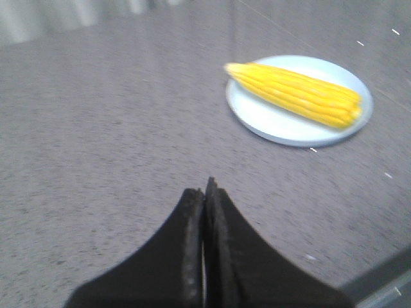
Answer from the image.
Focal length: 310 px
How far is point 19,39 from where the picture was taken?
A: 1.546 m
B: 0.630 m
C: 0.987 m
B

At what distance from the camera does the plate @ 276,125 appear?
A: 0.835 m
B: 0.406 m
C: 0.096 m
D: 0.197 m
B

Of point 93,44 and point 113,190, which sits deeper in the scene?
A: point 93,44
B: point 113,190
A

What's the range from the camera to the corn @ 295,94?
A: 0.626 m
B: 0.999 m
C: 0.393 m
C

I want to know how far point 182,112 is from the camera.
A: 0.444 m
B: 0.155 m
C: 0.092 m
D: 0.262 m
A

